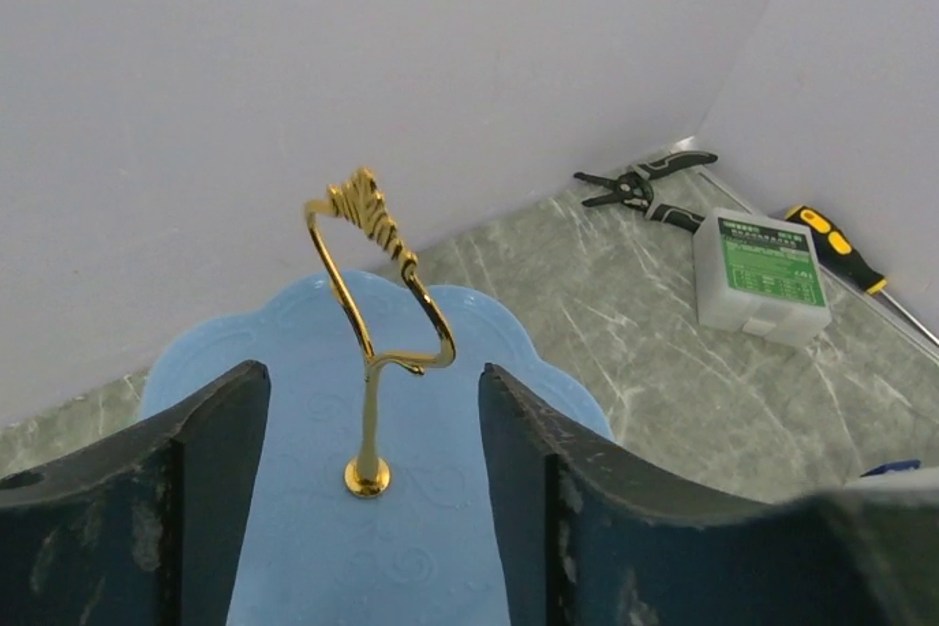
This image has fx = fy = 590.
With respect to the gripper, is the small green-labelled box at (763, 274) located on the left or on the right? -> right
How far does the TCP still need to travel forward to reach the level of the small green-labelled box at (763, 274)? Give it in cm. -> roughly 23.6 centimeters
